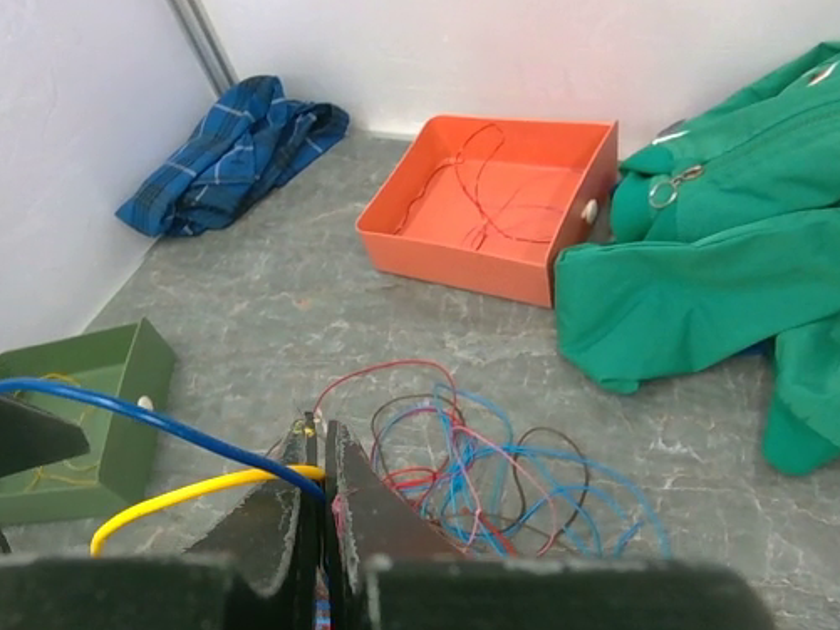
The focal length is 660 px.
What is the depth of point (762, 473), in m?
0.441
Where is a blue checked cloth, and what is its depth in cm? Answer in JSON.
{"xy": [259, 136], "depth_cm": 81.2}
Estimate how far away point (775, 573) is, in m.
0.403
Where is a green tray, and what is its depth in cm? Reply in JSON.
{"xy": [128, 361], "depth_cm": 62.2}
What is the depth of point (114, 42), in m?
0.805
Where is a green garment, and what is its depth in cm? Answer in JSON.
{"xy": [743, 211], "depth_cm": 44.6}
